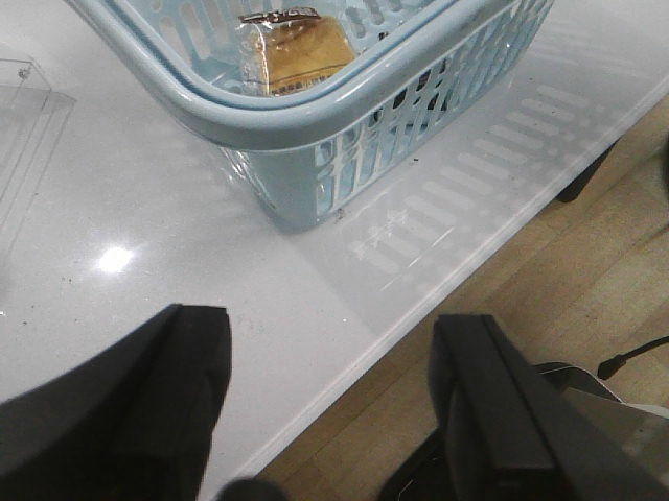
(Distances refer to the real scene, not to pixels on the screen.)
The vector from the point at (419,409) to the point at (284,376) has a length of 79.3 cm.
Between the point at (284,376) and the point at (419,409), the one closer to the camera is the point at (284,376).
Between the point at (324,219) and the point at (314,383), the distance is 11.8 cm.
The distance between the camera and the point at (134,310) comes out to 36.8 cm.
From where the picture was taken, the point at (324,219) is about 38.4 cm away.
